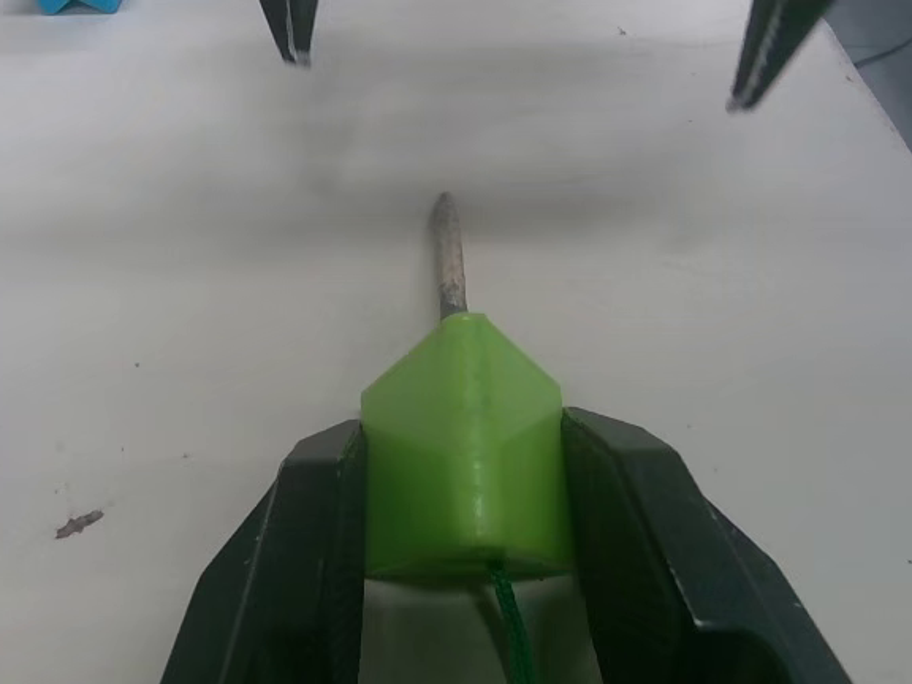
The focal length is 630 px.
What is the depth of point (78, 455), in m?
0.10
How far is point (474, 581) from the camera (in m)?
0.09
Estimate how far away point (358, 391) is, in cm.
10.8
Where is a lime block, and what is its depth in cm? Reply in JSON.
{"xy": [461, 447], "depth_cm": 7.7}
